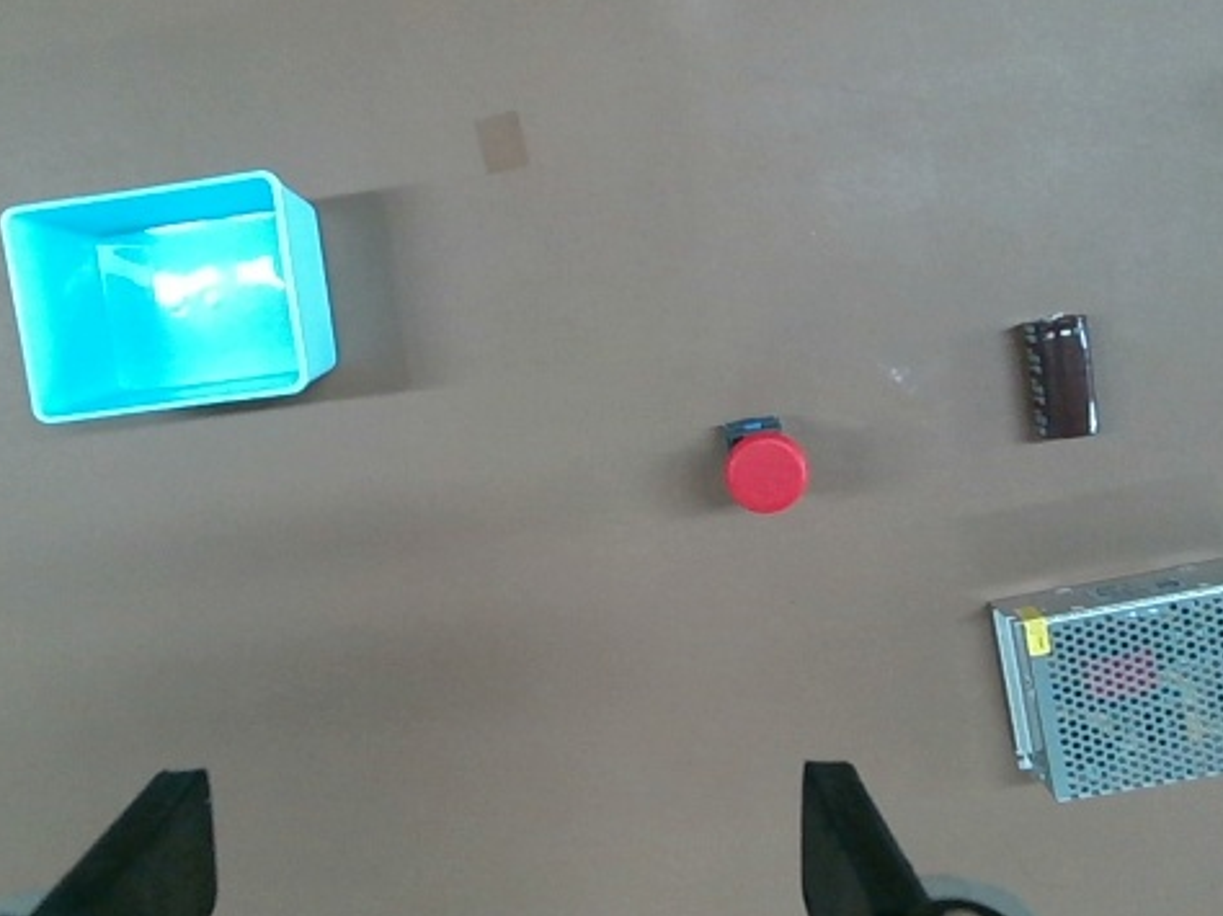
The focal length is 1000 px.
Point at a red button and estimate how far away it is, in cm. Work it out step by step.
Pixel: (765, 470)
Opposite edges: (726, 472), (806, 472)
Apparent size = 806 − 726 = 80 px
Physical size ≈ 3.7 cm
Depth = focal length × physical size / apparent size = 1000 × 3.7 / 80 = 46.2 cm
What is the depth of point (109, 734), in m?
0.592
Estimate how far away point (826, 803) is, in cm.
13.5
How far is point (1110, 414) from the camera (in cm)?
52.7
